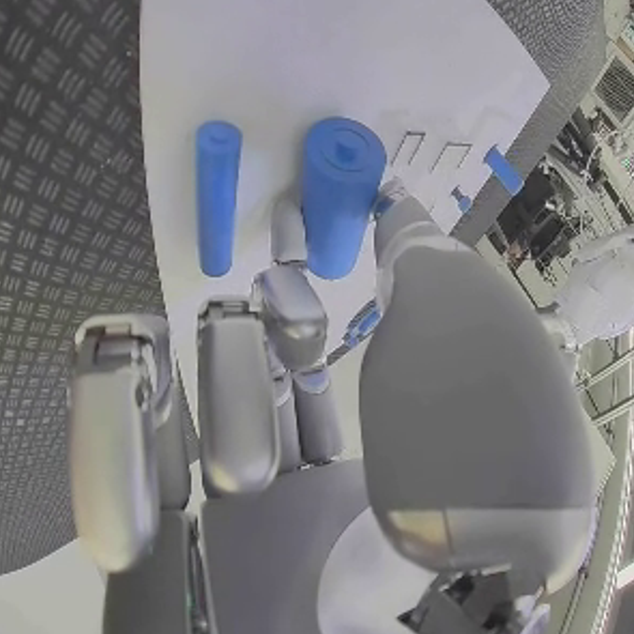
1. I'd like the distance from the camera to the spot at pixel (450,54).
11.4 cm
2. From where this photo was taken, how far away is the spot at pixel (170,265)?
11.4 cm
3. Which object lies further away from the lens, the spot at pixel (246,26) or the spot at pixel (503,7)?
the spot at pixel (503,7)
4. What's the spatial distance between the spot at pixel (170,265) and the spot at pixel (450,54)?
15.7 cm
